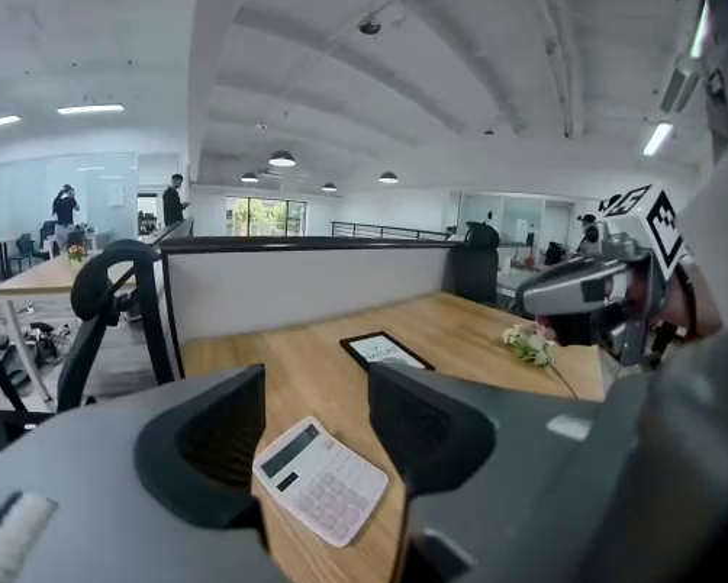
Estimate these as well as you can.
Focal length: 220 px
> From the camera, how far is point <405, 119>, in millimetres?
Around 4461 mm.
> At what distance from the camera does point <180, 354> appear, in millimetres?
Around 468 mm.
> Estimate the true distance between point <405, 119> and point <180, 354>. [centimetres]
Around 613.6 cm.
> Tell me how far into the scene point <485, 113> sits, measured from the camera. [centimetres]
Around 385.5 cm.
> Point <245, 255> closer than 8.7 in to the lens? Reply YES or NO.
NO.
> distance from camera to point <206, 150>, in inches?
Around 185.9 in.
